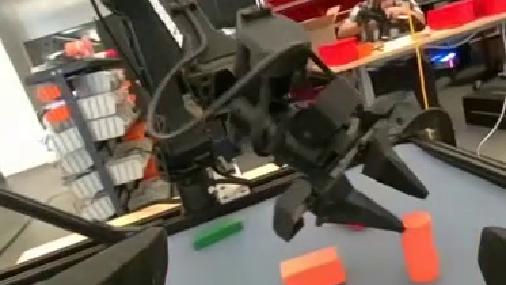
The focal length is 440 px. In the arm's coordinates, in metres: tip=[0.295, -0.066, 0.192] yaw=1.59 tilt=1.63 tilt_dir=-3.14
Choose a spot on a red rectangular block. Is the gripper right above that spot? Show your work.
Red rectangular block: pixel (314, 273)
Spot straight below the gripper: below the image
Offset right in the image ≈ -0.034 m
Offset up in the image ≈ 0.284 m
Image right, in the arm's axes = (cos(yaw), sin(yaw)) = (cos(1.59), sin(1.59)) = (-0.019, 1.000)
Image up, in the arm's axes = (-sin(yaw), cos(yaw)) = (-1.000, -0.019)
Move = offset right × image right + offset up × image up = -0.034 × (-0.019, 1.000) + 0.284 × (-1.000, -0.019) = (-0.283, -0.039) m
Goal = tip + move = (0.295, -0.066) + (-0.283, -0.039) = (0.012, -0.105) m
Length of the move = √((-0.283)² + (-0.039)²) = 0.286 m
Lined up (within 0.02 m)? 0.286 ≥ 0.02, so no
